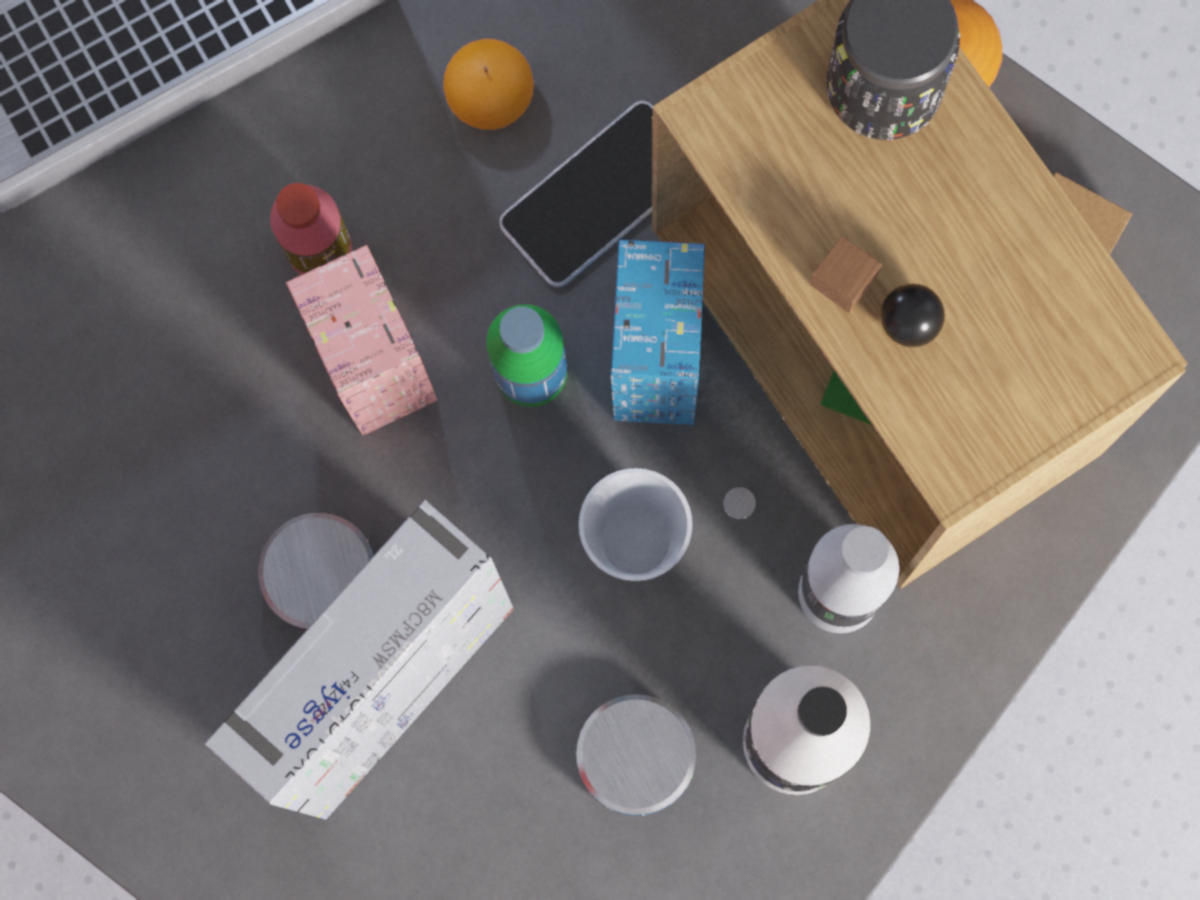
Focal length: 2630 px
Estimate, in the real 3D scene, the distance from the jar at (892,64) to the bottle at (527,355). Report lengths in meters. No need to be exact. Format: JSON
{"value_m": 0.4}

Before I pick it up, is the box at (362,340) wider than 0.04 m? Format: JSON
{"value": true}

